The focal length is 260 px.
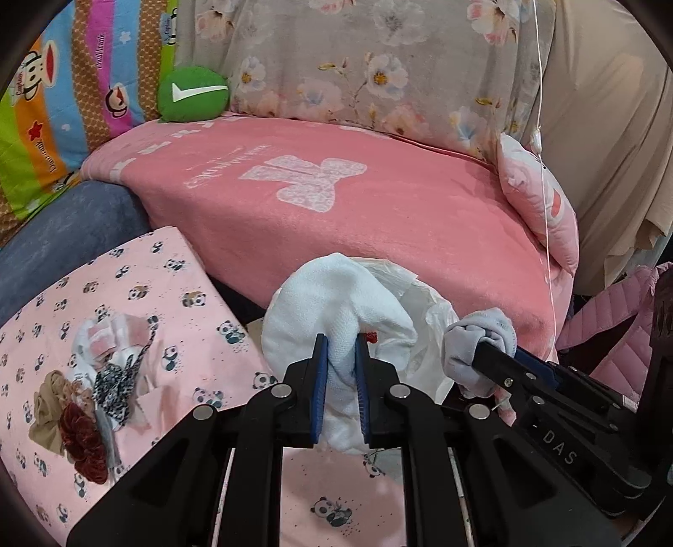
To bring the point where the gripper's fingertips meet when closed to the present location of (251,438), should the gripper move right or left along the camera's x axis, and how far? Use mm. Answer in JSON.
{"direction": "left", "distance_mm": 23}

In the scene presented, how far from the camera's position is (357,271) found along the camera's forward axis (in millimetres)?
137

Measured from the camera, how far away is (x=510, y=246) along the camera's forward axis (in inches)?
17.96

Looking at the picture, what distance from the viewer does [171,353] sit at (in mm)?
244

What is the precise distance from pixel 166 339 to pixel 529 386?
0.34 m

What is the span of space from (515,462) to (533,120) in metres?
1.00

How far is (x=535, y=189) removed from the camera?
18.60 inches

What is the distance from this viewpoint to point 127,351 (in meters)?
0.20

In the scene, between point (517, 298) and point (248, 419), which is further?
point (517, 298)

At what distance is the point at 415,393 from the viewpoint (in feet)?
0.24

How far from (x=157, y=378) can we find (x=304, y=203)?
34.5 centimetres

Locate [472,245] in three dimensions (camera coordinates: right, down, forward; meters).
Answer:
(0.235, -0.054, 0.427)

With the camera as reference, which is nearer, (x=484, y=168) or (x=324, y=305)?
(x=324, y=305)

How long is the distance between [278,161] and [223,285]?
31.4cm

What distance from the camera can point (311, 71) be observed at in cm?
74.4

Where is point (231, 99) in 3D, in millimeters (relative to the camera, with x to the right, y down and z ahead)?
(-506, -808, 904)

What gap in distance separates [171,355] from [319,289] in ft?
0.76

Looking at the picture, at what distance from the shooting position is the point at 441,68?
60.8cm

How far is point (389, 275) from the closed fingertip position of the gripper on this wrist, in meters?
0.27

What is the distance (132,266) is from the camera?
320mm

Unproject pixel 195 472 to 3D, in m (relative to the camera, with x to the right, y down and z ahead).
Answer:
(-0.034, 0.046, 0.040)

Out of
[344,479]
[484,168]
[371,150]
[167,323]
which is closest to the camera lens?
[344,479]

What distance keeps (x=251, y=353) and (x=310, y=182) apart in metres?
0.35

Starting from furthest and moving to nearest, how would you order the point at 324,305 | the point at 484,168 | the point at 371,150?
the point at 484,168, the point at 371,150, the point at 324,305

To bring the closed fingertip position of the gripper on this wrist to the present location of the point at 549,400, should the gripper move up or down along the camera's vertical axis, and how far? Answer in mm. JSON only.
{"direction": "down", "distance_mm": 24}

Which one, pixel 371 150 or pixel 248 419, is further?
pixel 371 150

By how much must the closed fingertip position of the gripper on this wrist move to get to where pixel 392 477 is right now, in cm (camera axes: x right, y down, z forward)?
(5.0, 16.7, 6.8)
